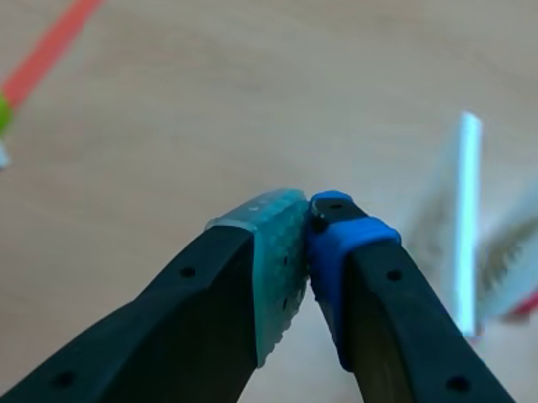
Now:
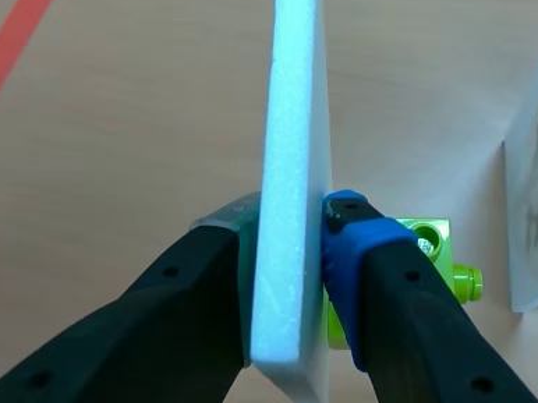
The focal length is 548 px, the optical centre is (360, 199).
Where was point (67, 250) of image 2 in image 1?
[22, 301]
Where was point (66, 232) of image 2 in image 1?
[23, 286]
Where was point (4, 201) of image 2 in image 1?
out of view
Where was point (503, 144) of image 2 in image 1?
hidden
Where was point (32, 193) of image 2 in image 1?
out of view
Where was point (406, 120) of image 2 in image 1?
hidden
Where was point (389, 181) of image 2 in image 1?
hidden
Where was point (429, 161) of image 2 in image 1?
hidden
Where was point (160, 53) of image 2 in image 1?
[123, 145]
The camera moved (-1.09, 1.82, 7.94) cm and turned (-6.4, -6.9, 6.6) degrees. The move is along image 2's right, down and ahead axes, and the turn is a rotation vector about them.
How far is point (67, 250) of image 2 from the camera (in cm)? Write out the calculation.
In image 1: (22, 301)
Lens distortion: too large to triangulate
Depth: about 25.4 cm
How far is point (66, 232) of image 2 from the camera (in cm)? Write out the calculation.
In image 1: (23, 286)
Lens distortion: too large to triangulate
Depth: about 25.7 cm
